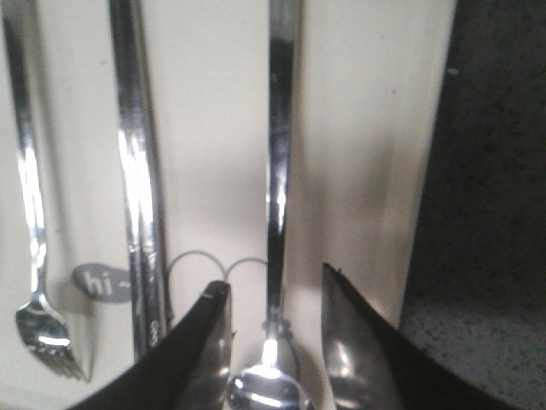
Hey, if someone wanted to slide the fork at (43, 328) so it lines up with the gripper, would they push it right or left in the photo? Right
Moving 5.3 cm along the pointing direction, do the gripper's fingertips overshoot the fork at (43, 328)? Yes
Determine if the fork at (43, 328) sits right or left of the oval-bowled silver spoon at (260, 388) in the picture. Left
